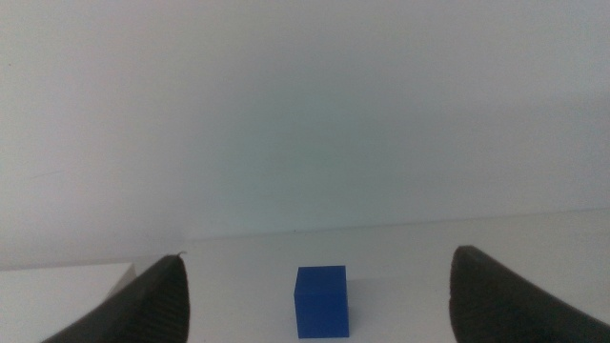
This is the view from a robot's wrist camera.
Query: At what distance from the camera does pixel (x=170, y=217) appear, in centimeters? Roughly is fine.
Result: Around 65 centimeters.
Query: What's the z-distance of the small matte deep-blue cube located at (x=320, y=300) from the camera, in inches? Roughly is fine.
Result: Around 16 inches.
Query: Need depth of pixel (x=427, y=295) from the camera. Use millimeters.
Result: Around 485 millimeters.
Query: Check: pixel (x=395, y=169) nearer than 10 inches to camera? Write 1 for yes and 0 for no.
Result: 0
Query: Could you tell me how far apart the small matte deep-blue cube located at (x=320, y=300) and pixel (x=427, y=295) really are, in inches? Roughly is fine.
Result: Around 6 inches.
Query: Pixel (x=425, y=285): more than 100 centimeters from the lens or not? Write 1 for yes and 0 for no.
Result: 0
